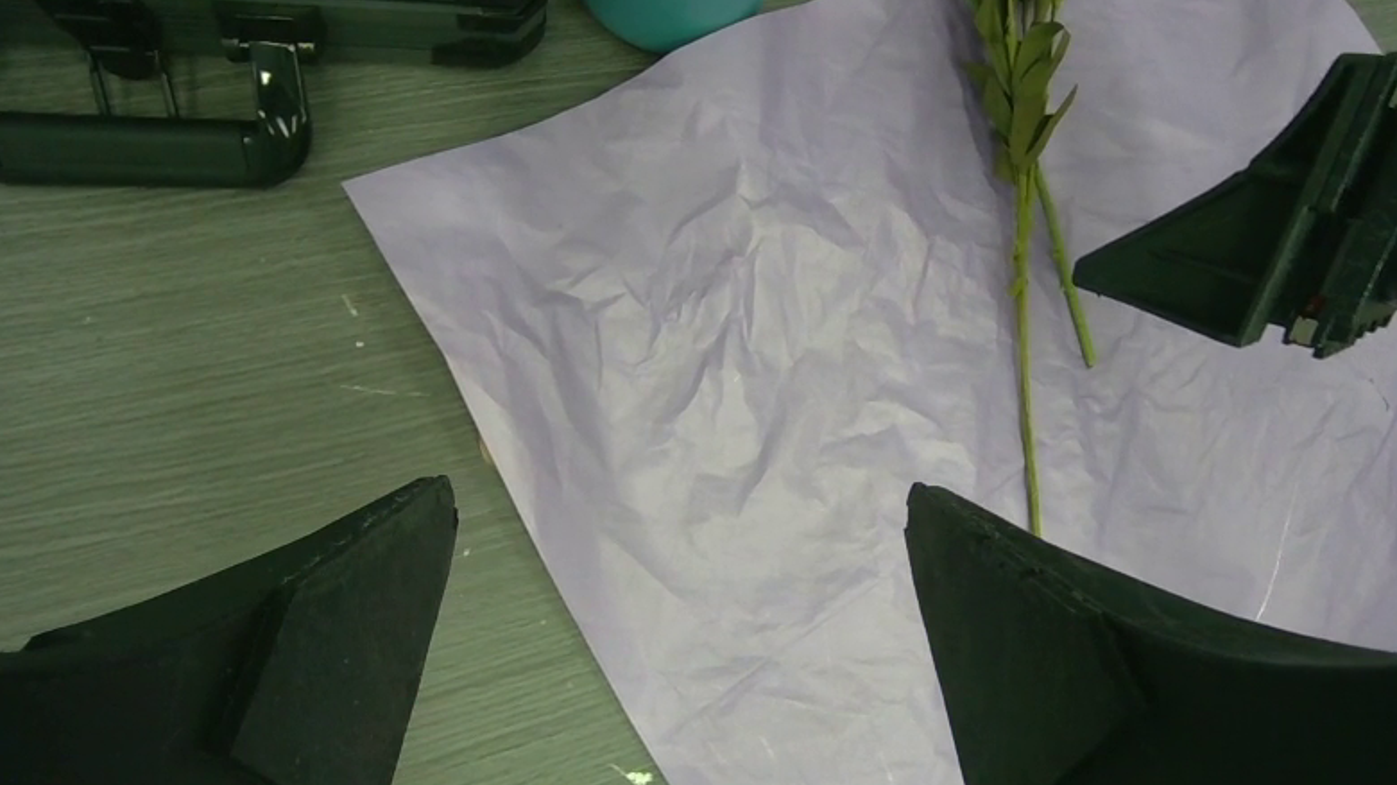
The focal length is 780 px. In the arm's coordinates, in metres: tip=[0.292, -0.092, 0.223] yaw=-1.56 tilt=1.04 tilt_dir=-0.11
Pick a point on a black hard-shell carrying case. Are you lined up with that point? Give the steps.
Black hard-shell carrying case: at (276, 18)
Where the gripper would land if lowered straight down: (584, 506)
Error right in the picture ≈ -0.128 m
Error up in the picture ≈ 0.186 m
Picture right, in the arm's axes = (cos(yaw), sin(yaw)) = (cos(-1.56), sin(-1.56)) = (0.011, -1.000)
Picture up, in the arm's axes = (-sin(yaw), cos(yaw)) = (1.000, 0.011)
Move = error right * picture right + error up * picture up = -0.128 * (0.011, -1.000) + 0.186 * (1.000, 0.011) = (0.185, 0.130) m
New position = tip + move = (0.292, -0.092) + (0.185, 0.130) = (0.477, 0.038) m
Length of the move = sqrt(0.185^2 + 0.130^2) = 0.226 m
Lined up (within 0.02 m)? 0.226 >= 0.02, so no
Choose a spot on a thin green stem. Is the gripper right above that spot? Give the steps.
Thin green stem: at (1041, 185)
Where the gripper would land if lowered straight down: (584, 506)
Error right in the picture ≈ 0.241 m
Error up in the picture ≈ 0.173 m
Picture right, in the arm's axes = (cos(yaw), sin(yaw)) = (cos(-1.56), sin(-1.56)) = (0.011, -1.000)
Picture up, in the arm's axes = (-sin(yaw), cos(yaw)) = (1.000, 0.011)
Move = error right * picture right + error up * picture up = 0.241 * (0.011, -1.000) + 0.173 * (1.000, 0.011) = (0.176, -0.239) m
New position = tip + move = (0.292, -0.092) + (0.176, -0.239) = (0.468, -0.331) m
Length of the move = sqrt(0.176^2 + (-0.239)^2) = 0.297 m
Lined up (within 0.02 m)? 0.297 >= 0.02, so no
